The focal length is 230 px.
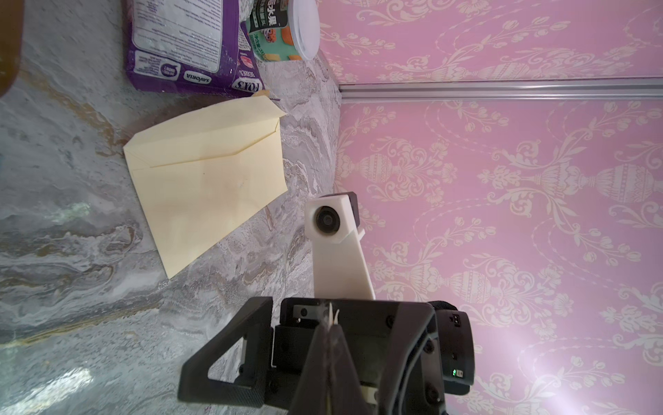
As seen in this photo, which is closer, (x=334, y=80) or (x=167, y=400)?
(x=167, y=400)

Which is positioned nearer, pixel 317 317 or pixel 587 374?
pixel 317 317

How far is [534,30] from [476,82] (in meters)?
0.187

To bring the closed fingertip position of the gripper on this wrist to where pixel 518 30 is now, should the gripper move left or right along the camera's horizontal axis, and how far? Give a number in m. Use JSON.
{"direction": "right", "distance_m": 0.333}

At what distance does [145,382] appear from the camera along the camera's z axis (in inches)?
7.87

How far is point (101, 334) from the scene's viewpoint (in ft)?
0.544

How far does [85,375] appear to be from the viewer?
15.9 centimetres

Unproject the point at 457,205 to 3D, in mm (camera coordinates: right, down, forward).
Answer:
(350, 5, 631)

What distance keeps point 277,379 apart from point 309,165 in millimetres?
377

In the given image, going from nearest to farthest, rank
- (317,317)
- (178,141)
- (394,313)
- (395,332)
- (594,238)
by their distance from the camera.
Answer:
(395,332)
(394,313)
(317,317)
(178,141)
(594,238)

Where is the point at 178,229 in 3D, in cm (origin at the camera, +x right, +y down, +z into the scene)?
(-13.8, 2.2, 21.3)

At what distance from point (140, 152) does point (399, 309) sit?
0.212m

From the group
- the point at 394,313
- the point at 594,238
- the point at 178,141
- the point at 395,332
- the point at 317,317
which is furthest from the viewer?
the point at 594,238

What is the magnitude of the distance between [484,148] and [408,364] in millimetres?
658

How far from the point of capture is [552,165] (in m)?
0.566

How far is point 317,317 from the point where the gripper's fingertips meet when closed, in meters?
0.093

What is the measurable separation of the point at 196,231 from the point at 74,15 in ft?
0.536

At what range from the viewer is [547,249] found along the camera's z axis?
0.571 metres

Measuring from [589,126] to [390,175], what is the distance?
1.520ft

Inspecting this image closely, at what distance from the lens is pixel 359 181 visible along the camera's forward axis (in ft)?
2.329

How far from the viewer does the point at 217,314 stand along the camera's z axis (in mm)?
272

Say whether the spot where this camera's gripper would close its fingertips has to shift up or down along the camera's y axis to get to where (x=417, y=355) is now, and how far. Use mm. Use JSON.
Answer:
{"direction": "down", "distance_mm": 21}

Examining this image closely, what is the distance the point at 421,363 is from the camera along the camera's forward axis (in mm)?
134

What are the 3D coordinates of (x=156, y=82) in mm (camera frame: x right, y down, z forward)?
(-131, -86, 176)

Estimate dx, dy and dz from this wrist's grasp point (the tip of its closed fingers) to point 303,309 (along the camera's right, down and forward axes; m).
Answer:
(-0.021, 0.030, 0.094)

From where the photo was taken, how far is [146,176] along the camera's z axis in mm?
183

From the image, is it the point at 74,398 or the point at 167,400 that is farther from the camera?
the point at 167,400
